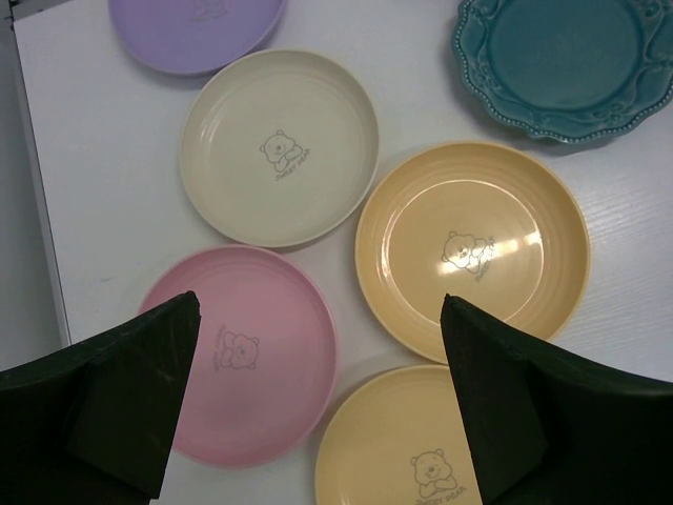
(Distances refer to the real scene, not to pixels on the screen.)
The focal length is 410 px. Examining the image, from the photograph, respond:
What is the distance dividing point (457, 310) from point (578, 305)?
0.276 m

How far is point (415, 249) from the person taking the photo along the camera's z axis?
1.257 feet

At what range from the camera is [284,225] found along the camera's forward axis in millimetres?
402

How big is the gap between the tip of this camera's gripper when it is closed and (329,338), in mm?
236

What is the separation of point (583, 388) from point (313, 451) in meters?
0.355

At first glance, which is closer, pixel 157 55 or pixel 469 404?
pixel 469 404

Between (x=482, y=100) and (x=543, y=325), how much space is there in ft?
0.692

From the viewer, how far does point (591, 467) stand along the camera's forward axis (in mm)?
65

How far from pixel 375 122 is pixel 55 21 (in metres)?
0.398

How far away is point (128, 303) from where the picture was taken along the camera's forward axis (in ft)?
1.367

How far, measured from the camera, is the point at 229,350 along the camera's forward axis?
0.393 meters

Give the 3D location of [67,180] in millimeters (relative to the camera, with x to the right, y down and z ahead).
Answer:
(-296, -79, 444)

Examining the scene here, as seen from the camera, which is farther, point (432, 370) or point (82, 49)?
point (82, 49)

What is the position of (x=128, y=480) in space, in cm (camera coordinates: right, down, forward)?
(-5.0, 5.4, 9.7)

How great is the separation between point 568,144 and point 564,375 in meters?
0.375

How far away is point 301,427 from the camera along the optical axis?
366 mm

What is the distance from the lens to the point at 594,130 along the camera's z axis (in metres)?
0.367

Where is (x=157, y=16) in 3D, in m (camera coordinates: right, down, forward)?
(-0.203, -0.262, 0.452)

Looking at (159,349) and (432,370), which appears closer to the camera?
(159,349)

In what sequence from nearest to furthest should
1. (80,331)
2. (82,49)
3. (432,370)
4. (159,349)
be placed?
(159,349) < (432,370) < (80,331) < (82,49)

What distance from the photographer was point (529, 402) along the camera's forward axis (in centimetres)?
8.1

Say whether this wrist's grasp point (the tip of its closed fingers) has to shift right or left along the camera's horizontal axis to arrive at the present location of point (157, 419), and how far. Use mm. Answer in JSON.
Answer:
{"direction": "left", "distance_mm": 44}

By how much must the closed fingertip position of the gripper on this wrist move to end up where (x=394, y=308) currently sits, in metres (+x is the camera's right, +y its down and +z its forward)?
(0.056, 0.032, 0.225)

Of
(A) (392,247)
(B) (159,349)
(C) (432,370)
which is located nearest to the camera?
(B) (159,349)

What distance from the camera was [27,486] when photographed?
0.069 meters

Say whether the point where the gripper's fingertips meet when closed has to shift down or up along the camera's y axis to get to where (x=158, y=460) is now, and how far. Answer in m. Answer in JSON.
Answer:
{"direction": "down", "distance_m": 0.039}

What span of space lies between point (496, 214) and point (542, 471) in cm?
32.9
